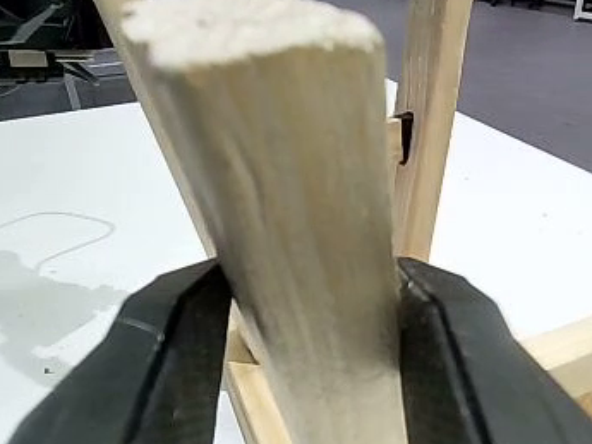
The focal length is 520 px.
How far back from the lens is the surface at (259, 191)? A rough figure will do. Don't use digits.
Seven centimetres.

Which of the surface at (433, 381) and the surface at (74, 256) is at the greater distance from the camera?
The surface at (74, 256).

Under 10 centimetres from the camera, the surface at (7, 400)? (yes/no)
No.

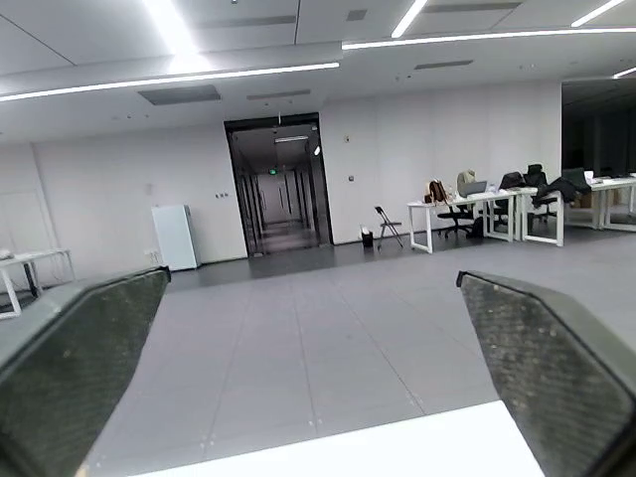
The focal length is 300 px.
How far back from the lens is the surface at (555, 457)? A rough figure will do. Don't use digits.
Six centimetres.

Which of the surface at (512, 294) and the surface at (310, 376) is at the greater distance from the camera?
The surface at (310, 376).

Under 3.9 centimetres from the camera, the surface at (520, 367)? (yes/no)
No.

